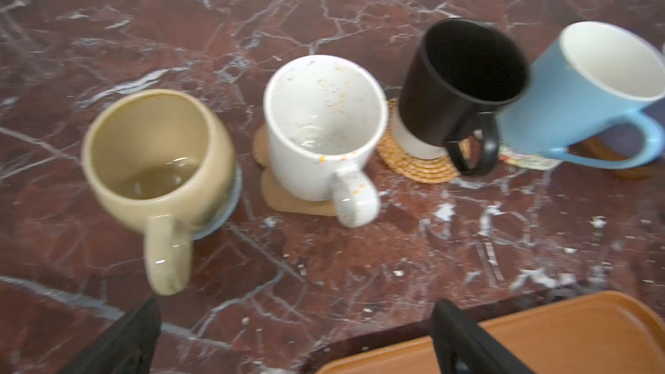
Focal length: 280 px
The axial distance from the jaws to the light blue cup located at column 591, row 49 is 21.4 centimetres.
The lateral correction needed for the golden rattan coaster located at column 430, row 171 is to the right.
Looking down the gripper's axis, the fingertips are behind the golden rattan coaster located at column 430, row 171 by 19.5 centimetres.
With the gripper as reference, the light blue cup located at column 591, row 49 sits to the right.
For pointing at the light blue cup located at column 591, row 49, the required shift in the wrist image is up.
